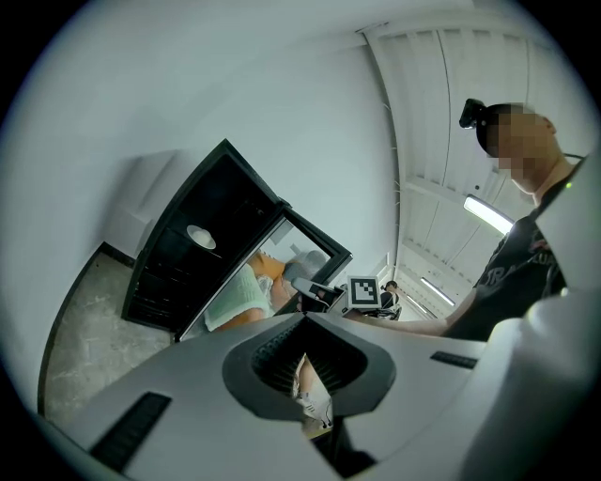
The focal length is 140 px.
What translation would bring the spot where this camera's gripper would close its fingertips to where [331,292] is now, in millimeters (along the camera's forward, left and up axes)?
(169, -53, -51)

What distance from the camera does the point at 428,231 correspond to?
235.5cm

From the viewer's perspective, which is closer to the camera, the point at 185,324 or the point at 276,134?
the point at 185,324

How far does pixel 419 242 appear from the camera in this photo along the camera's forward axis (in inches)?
113.75

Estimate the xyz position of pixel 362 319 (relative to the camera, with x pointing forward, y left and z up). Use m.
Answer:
(0.245, -0.119, -0.153)

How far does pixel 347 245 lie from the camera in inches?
82.83

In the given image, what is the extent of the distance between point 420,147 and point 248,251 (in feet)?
7.56

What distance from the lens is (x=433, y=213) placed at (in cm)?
195.2

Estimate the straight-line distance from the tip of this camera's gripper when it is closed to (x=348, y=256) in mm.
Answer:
333

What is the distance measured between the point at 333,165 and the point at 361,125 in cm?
58.1

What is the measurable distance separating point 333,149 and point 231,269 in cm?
130.4

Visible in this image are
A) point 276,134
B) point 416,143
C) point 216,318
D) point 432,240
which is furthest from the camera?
point 432,240

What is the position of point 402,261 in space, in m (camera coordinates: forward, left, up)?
(4.183, -3.384, -0.668)

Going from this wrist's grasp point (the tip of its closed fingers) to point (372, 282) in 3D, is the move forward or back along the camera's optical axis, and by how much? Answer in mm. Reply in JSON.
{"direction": "forward", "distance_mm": 153}

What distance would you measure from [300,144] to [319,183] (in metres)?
0.41

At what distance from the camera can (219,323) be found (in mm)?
670

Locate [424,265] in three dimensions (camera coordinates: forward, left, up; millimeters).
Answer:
(3178, -3403, -652)

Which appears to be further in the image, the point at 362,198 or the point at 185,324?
the point at 362,198

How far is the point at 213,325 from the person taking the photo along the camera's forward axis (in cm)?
66.7

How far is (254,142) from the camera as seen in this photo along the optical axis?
2.667 feet

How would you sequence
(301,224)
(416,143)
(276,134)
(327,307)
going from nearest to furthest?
(327,307) → (301,224) → (276,134) → (416,143)

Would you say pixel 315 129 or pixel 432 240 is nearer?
pixel 315 129

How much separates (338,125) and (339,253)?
1.29 metres

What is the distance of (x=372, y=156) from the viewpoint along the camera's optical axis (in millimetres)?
1482

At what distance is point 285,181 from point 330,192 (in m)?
0.54

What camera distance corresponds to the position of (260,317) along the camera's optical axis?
71.2 cm

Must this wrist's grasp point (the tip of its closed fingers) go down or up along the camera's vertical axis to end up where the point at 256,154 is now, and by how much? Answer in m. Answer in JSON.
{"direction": "up", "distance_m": 0.661}
